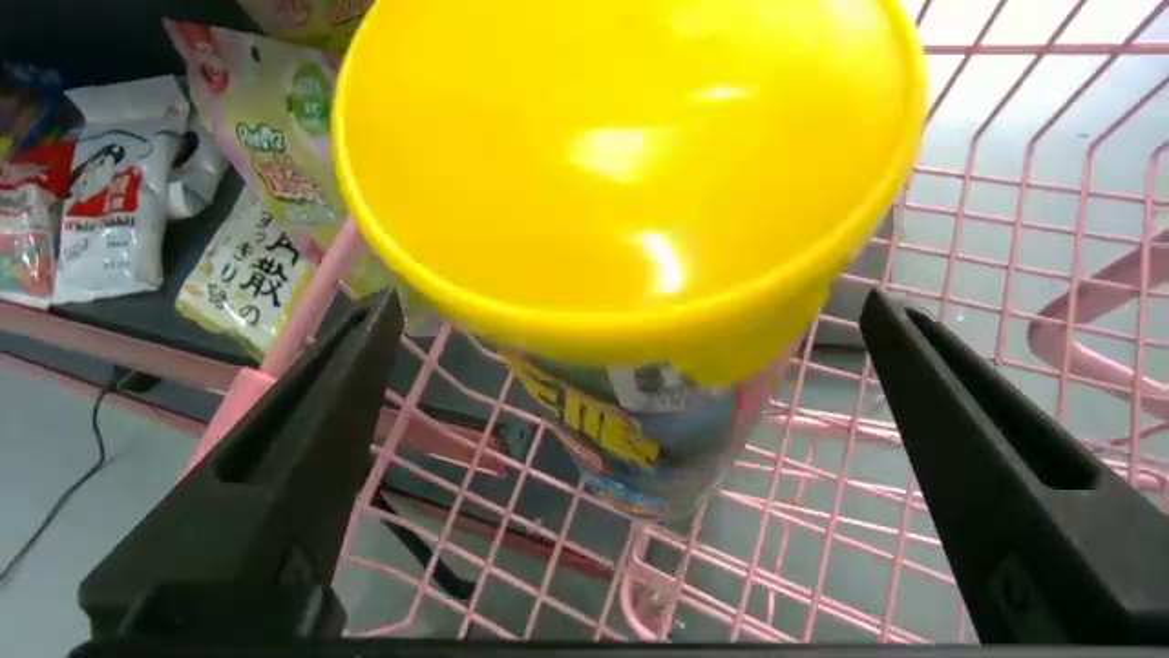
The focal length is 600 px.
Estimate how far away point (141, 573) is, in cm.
6.4
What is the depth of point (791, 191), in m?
0.062
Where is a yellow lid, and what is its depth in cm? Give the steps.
Position in the image: (623, 161)
Opposite edges: (344, 191), (895, 191)
Size in the image = 895 - 344 = 551 px
True size ~ 6.0 cm
Distance = focal length * true size / size in the image = 600 * 6.0 / 551 = 6.5 cm
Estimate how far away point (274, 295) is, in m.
0.470
